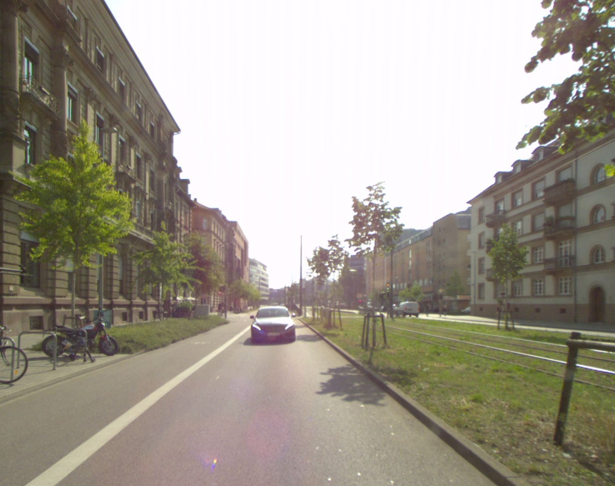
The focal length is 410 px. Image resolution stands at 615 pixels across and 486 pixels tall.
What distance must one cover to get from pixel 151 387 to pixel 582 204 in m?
39.3

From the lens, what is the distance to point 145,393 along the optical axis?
7.17 m

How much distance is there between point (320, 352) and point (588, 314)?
28881mm

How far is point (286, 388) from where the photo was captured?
883cm

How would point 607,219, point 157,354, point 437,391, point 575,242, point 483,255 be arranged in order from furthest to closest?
point 483,255, point 575,242, point 607,219, point 157,354, point 437,391

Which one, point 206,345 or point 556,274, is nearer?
point 206,345

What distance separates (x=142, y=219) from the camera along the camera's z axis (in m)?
32.1

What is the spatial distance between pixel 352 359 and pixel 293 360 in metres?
2.08

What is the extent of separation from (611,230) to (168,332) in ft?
109

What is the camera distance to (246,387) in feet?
25.7

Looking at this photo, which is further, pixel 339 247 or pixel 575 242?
pixel 575 242

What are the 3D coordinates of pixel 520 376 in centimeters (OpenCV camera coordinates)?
(566, 363, 1116)

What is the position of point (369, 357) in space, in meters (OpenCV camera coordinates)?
(1.92, 3.71, 12.97)

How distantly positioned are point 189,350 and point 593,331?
33349 mm

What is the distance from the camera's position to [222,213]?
74894 mm

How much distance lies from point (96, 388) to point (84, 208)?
22.4 feet

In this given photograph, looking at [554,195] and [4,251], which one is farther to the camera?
[554,195]

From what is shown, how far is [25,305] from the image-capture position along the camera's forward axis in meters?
16.4

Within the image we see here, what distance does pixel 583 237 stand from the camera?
36.4m

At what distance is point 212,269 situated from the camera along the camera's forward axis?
32.9m

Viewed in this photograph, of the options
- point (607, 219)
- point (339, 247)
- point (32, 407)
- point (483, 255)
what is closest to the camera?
point (32, 407)

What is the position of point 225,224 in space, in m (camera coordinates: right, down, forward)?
(-15.26, -3.10, 74.50)

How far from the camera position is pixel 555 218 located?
40268 millimetres
